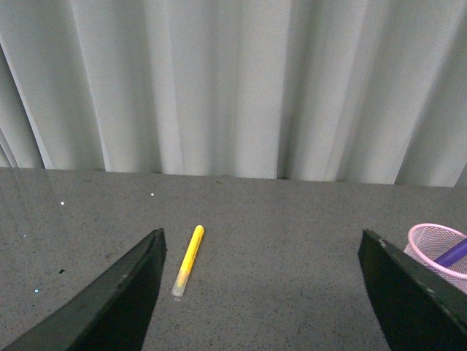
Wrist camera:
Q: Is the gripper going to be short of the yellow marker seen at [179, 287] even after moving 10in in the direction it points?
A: Nope
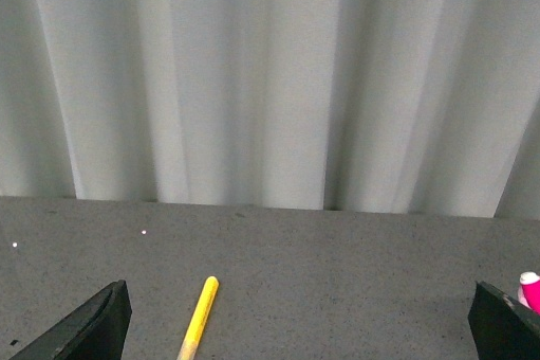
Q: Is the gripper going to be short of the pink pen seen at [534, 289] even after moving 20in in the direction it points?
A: Nope
